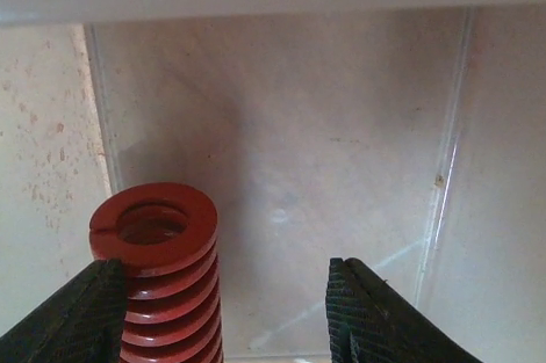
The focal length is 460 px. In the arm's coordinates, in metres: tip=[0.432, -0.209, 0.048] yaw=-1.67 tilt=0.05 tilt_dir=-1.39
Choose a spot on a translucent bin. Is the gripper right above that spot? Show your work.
Translucent bin: at (379, 110)
Spot straight below the gripper: (222, 252)
Offset right in the image ≈ 0.041 m
Offset up in the image ≈ 0.025 m
Image right, in the arm's axes = (cos(yaw), sin(yaw)) = (cos(-1.67), sin(-1.67)) = (-0.099, -0.995)
Image up, in the arm's axes = (-sin(yaw), cos(yaw)) = (0.995, -0.099)
Move = offset right × image right + offset up × image up = 0.041 × (-0.099, -0.995) + 0.025 × (0.995, -0.099) = (0.021, -0.043) m
Target = tip + move = (0.432, -0.209) + (0.021, -0.043) = (0.453, -0.252) m
Distance to move = √(0.021² + (-0.043)²) = 0.048 m
Lined up (within 0.02 m)? 0.048 ≥ 0.02, so no
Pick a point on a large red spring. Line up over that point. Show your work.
Large red spring: at (157, 226)
Spot straight below the gripper: (222, 252)
Offset right in the image ≈ -0.015 m
Offset up in the image ≈ 0.001 m
Image right, in the arm's axes = (cos(yaw), sin(yaw)) = (cos(-1.67), sin(-1.67)) = (-0.099, -0.995)
Image up, in the arm's axes = (-sin(yaw), cos(yaw)) = (0.995, -0.099)
Move = offset right × image right + offset up × image up = -0.015 × (-0.099, -0.995) + 0.001 × (0.995, -0.099) = (0.002, 0.015) m
Target = tip + move = (0.432, -0.209) + (0.002, 0.015) = (0.434, -0.194) m
Distance to move = √(0.002² + 0.015²) = 0.015 m
Already lined up (within 0.02 m)? 0.015 < 0.02, so yes
